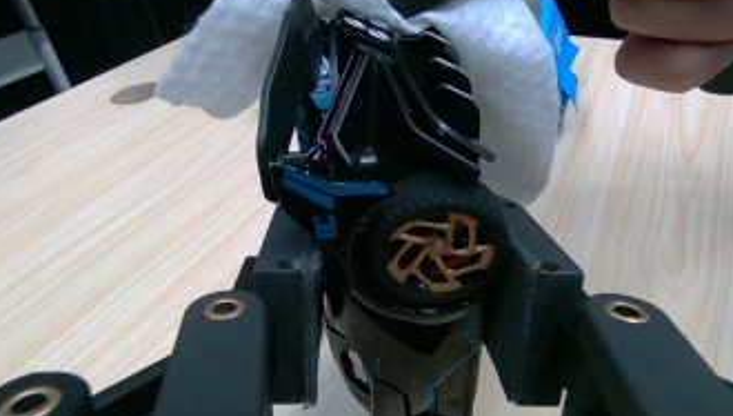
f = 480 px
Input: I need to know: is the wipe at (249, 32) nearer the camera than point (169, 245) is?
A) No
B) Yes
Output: B
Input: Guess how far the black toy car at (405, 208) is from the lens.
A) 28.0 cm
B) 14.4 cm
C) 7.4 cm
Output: C
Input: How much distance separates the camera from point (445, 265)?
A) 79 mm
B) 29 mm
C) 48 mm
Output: A
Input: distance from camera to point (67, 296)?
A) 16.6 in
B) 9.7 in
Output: B
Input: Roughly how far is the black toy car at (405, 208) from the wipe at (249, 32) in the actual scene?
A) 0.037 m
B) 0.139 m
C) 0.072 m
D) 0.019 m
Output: A
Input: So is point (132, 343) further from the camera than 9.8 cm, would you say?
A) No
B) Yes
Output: B
